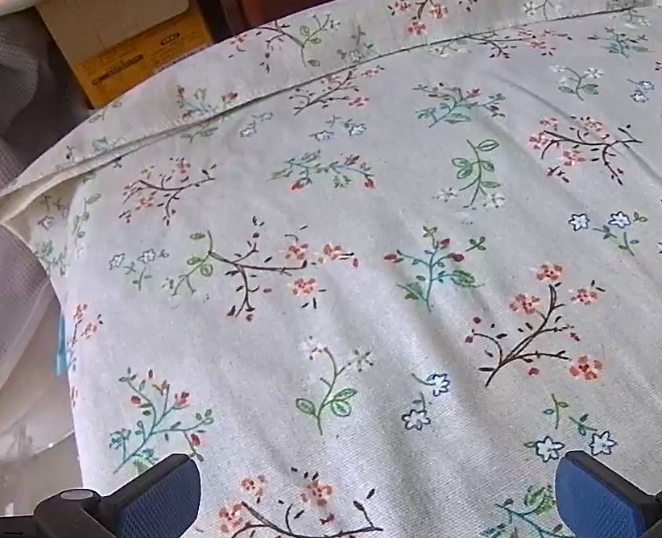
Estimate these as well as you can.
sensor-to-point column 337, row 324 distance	24.1 centimetres.
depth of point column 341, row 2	36.2 centimetres.
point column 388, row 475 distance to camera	19.5 centimetres.
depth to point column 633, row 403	19.0 centimetres.
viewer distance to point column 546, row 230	24.8 centimetres.
